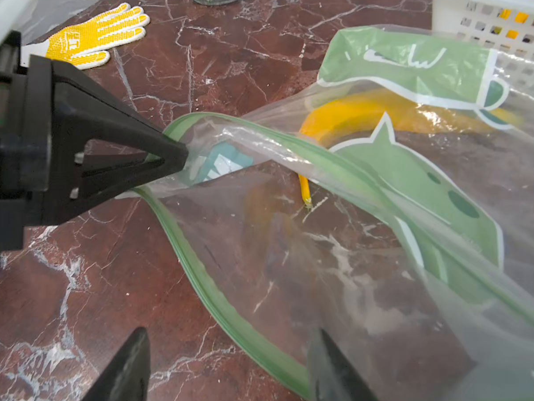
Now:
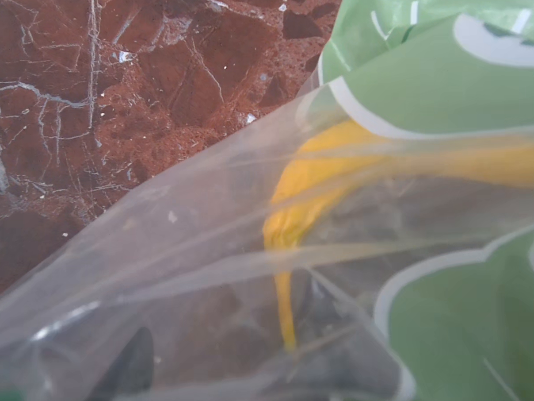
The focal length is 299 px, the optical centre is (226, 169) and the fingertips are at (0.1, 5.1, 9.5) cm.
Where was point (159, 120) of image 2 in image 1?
[230, 110]
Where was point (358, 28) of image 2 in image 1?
[337, 59]
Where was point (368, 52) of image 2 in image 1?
[342, 68]
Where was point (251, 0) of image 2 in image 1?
[282, 52]
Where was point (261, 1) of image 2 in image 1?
[288, 53]
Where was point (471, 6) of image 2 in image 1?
[392, 45]
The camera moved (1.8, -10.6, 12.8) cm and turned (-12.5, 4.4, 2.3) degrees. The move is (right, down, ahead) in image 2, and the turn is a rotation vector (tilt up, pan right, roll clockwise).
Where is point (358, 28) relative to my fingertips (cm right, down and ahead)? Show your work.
Match in image 1: (337, 59)
Lens distortion: small, but non-square pixels can throw off triangulation
Estimated depth ≈ 14.6 cm
Right of the camera ≈ 6.5 cm
Down from the camera ≈ -6.4 cm
From the fingertips = (right, down, depth) - fingertips = (6.5, -6.4, 14.6) - (0.1, 5.1, 9.5) = (6.4, -11.5, 5.1) cm
Would closing now pinch that exact spot? no
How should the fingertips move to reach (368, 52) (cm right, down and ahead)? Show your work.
Match in image 1: (342, 68)
Lens distortion: small, but non-square pixels can throw off triangulation
Estimated depth ≈ 14.5 cm
Right of the camera ≈ 6.9 cm
Down from the camera ≈ -5.3 cm
From the fingertips = (right, down, depth) - fingertips = (6.9, -5.3, 14.5) - (0.1, 5.1, 9.5) = (6.8, -10.4, 5.0) cm
Would closing now pinch that exact spot? no
